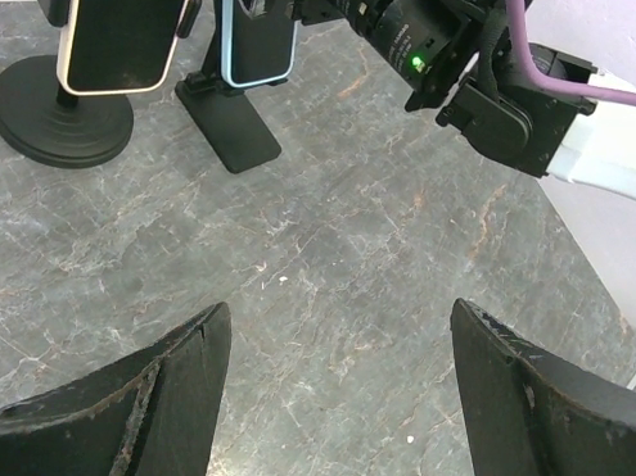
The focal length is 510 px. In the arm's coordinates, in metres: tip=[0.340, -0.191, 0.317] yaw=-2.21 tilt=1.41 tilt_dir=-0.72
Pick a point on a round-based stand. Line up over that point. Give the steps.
Round-based stand: at (57, 113)
Spot straight below the gripper: (157, 444)
Error right in the image ~ -0.135 m
Error up in the image ~ 0.254 m
Image right, in the arm's axes = (cos(yaw), sin(yaw)) = (cos(-2.21), sin(-2.21)) = (-0.597, -0.803)
Image up, in the arm's axes = (-sin(yaw), cos(yaw)) = (0.803, -0.597)
Move = error right * image right + error up * image up = -0.135 * (-0.597, -0.803) + 0.254 * (0.803, -0.597) = (0.285, -0.043) m
Goal = tip + move = (0.340, -0.191) + (0.285, -0.043) = (0.625, -0.234) m
Length of the move = sqrt(0.285**2 + (-0.043)**2) = 0.288 m
Lined up already (within 0.02 m)? 0.288 >= 0.02, so no
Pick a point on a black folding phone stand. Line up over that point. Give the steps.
Black folding phone stand: at (230, 126)
Spot straight below the gripper: (157, 444)
Error right in the image ~ 0.015 m
Error up in the image ~ 0.317 m
Image right, in the arm's axes = (cos(yaw), sin(yaw)) = (cos(-2.21), sin(-2.21)) = (-0.597, -0.803)
Image up, in the arm's axes = (-sin(yaw), cos(yaw)) = (0.803, -0.597)
Move = error right * image right + error up * image up = 0.015 * (-0.597, -0.803) + 0.317 * (0.803, -0.597) = (0.246, -0.201) m
Goal = tip + move = (0.340, -0.191) + (0.246, -0.201) = (0.586, -0.392) m
Length of the move = sqrt(0.246**2 + (-0.201)**2) = 0.318 m
Lined up already (within 0.02 m)? 0.318 >= 0.02, so no
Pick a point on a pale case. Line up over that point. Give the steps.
Pale case: at (120, 10)
Spot straight below the gripper: (157, 444)
Error right in the image ~ -0.095 m
Error up in the image ~ 0.226 m
Image right, in the arm's axes = (cos(yaw), sin(yaw)) = (cos(-2.21), sin(-2.21)) = (-0.597, -0.803)
Image up, in the arm's axes = (-sin(yaw), cos(yaw)) = (0.803, -0.597)
Move = error right * image right + error up * image up = -0.095 * (-0.597, -0.803) + 0.226 * (0.803, -0.597) = (0.238, -0.059) m
Goal = tip + move = (0.340, -0.191) + (0.238, -0.059) = (0.578, -0.250) m
Length of the move = sqrt(0.238**2 + (-0.059)**2) = 0.245 m
Lined up already (within 0.02 m)? 0.245 >= 0.02, so no
